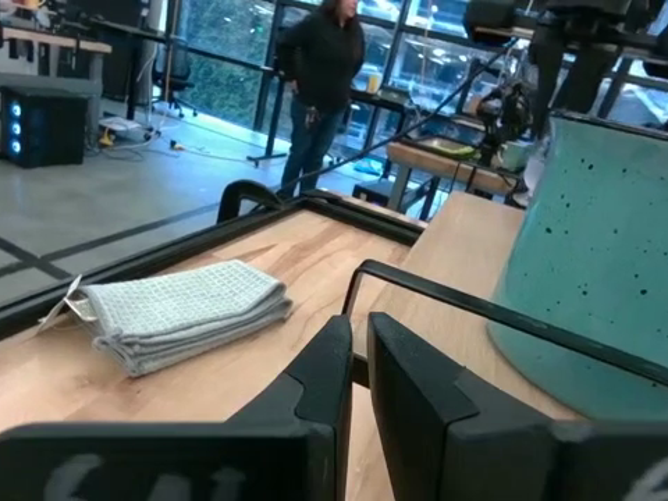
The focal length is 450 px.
Please estimate the real-world length of the grey cloth at 178,313, taking its longest visible dimension. Give it in centimeters. Leave out the unit. 17.8
What's the camera depth reading for the grey cloth at 178,313 (centimeters)? Leave out the unit. 38.4
